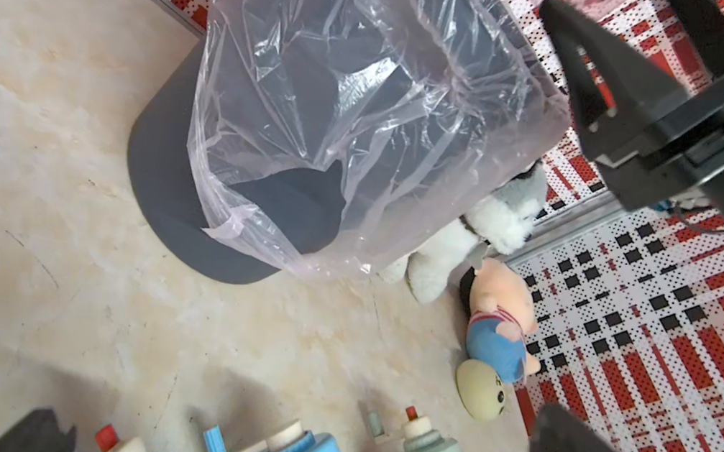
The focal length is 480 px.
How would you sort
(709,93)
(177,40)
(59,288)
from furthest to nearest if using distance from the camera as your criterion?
(177,40), (59,288), (709,93)

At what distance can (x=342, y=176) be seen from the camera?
10.27 inches

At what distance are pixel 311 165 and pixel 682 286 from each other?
2.528 feet

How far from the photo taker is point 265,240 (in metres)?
0.337

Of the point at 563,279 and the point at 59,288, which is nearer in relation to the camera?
the point at 59,288

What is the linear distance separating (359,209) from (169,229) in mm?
165

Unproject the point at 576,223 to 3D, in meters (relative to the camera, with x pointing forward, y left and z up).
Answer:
(0.950, -0.379, 0.013)

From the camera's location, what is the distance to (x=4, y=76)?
1.048 ft

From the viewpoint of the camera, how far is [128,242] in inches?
14.06

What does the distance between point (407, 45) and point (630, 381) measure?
0.754m

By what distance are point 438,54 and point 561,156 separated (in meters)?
0.672

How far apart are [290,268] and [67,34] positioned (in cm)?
27.9

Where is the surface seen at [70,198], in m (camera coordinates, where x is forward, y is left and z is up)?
(0.330, 0.213, 0.018)

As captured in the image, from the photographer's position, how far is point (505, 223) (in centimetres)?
61.6

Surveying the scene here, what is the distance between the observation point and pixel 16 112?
0.316m

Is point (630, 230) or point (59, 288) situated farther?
point (630, 230)

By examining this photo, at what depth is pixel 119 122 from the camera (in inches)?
15.49

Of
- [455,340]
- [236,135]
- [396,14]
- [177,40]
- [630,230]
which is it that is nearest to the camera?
[396,14]

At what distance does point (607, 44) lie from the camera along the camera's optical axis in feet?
0.749

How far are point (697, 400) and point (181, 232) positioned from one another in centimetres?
75.1

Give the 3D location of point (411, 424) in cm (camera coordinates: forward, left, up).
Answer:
(45.3, -3.9, -15.6)

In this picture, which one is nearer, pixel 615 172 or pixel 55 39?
pixel 615 172

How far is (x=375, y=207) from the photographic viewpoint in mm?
304
